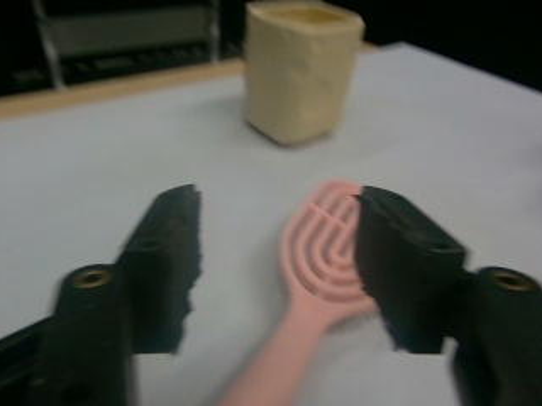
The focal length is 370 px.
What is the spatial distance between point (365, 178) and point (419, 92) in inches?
9.29

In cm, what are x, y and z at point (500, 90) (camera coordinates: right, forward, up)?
(31.9, 53.5, 15.7)

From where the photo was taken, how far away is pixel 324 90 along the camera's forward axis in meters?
0.337

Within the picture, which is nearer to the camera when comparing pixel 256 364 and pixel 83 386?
pixel 83 386

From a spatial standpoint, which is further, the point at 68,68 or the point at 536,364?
the point at 68,68

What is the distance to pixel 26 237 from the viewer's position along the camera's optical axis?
9.48 inches

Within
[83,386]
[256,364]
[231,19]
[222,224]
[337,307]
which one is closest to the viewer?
[83,386]

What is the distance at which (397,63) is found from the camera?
58.5 centimetres

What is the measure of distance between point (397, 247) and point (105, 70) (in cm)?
188.4

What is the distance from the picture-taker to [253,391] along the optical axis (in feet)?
0.503

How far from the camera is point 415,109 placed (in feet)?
1.513

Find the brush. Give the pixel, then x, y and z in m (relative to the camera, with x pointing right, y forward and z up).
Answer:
(317, 254), at (0.027, 0.217, -0.030)

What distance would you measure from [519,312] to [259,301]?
17.2cm

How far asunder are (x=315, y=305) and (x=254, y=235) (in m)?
0.084

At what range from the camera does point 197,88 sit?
0.454 metres

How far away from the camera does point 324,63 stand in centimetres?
31.6

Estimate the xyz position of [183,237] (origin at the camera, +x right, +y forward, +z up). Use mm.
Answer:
(-20, 84, -8)

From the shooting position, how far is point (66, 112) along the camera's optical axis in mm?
380
